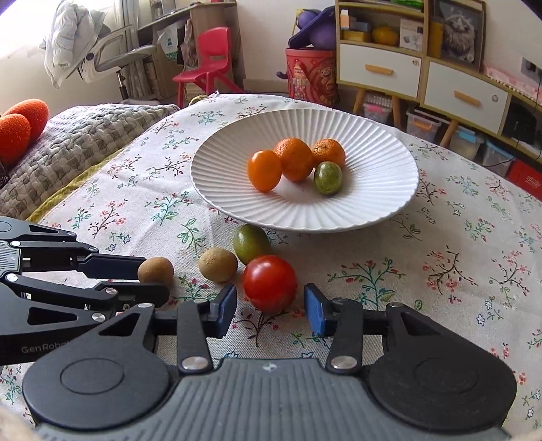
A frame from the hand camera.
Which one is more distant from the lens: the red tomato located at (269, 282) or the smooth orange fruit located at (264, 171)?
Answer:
the smooth orange fruit
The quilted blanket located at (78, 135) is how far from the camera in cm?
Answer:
32.5 cm
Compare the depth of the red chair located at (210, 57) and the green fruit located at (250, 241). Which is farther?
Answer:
the red chair
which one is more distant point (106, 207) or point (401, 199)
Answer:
point (106, 207)
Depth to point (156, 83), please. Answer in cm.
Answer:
163.8 cm
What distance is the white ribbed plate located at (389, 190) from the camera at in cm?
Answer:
19.2 cm
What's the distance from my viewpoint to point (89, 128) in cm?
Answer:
34.0 cm
